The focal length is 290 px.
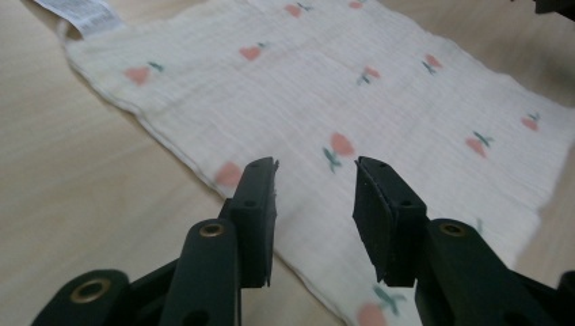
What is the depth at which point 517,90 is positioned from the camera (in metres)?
0.281

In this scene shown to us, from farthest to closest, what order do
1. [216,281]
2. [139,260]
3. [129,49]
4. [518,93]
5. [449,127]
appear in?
[518,93], [449,127], [129,49], [139,260], [216,281]

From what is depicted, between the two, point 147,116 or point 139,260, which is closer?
point 139,260

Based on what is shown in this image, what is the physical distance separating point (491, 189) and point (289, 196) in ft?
0.462

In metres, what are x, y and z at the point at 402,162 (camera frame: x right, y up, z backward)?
(0.077, 0.000, -0.194)

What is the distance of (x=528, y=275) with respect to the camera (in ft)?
0.539

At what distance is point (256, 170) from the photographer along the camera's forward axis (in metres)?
0.093

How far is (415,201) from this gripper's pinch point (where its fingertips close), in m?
0.046

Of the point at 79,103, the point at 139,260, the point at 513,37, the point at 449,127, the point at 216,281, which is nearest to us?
the point at 216,281

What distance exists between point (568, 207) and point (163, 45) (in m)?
0.305

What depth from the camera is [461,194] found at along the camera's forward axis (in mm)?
188

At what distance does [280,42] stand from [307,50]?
23mm

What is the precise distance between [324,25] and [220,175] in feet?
0.617

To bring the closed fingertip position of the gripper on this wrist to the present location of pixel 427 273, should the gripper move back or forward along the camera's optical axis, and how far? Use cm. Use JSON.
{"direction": "back", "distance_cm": 4.7}

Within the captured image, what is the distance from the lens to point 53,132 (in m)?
0.154

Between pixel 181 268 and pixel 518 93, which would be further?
pixel 518 93

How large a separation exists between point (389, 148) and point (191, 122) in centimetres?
13.0

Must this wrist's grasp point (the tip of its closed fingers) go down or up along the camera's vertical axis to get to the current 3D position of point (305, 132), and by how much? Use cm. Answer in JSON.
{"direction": "up", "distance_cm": 2.6}

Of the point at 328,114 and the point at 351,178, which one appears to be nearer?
the point at 351,178

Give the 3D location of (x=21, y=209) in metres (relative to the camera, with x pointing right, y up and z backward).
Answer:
(-0.118, -0.021, -0.130)

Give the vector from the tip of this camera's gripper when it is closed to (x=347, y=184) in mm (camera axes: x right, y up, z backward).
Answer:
(26, -6, -63)

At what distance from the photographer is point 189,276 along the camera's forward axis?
5.6 cm

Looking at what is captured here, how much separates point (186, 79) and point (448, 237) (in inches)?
7.12

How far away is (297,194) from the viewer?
164 mm

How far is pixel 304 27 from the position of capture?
0.262m

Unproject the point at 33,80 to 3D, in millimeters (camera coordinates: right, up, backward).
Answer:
(-147, 47, -169)

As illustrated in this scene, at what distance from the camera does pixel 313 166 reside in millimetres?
177
